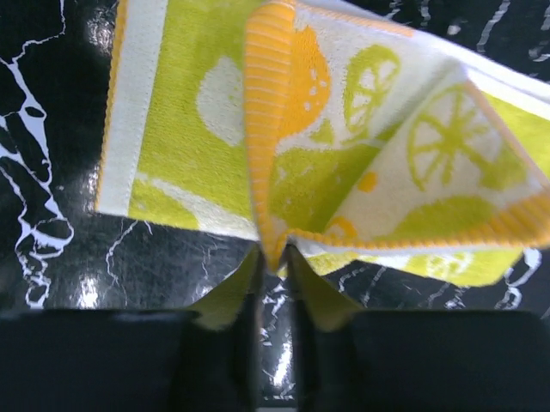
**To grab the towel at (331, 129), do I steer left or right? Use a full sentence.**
Measured against the claw, the towel at (331, 129) lies right.

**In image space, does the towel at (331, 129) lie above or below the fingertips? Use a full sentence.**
The towel at (331, 129) appears above the fingertips in the image.

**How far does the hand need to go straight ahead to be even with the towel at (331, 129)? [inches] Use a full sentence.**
The axial distance from the jaws to the towel at (331, 129) is 2.2 inches.

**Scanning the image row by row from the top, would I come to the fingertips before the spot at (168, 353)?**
Yes.

